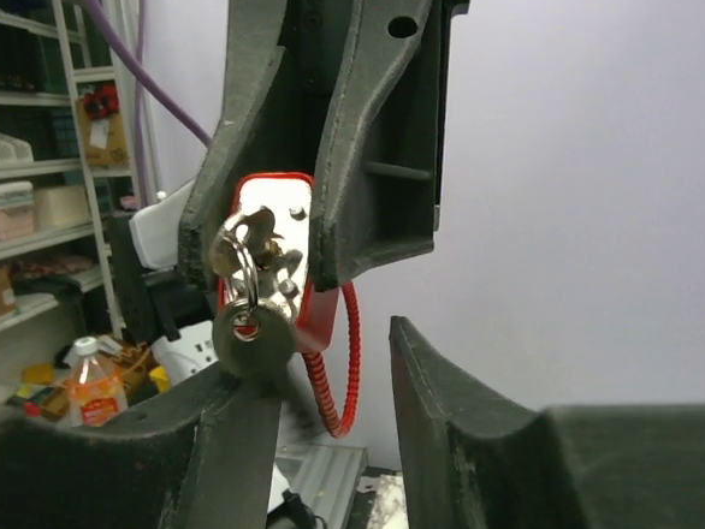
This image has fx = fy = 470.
Comparing the point at (615, 95) with the point at (140, 117), the nearer to the camera is the point at (615, 95).
The picture puts the point at (463, 463) at a depth of 4.7 cm.
Of the two, the point at (58, 388) and the point at (224, 9), the one nearest the camera is the point at (224, 9).
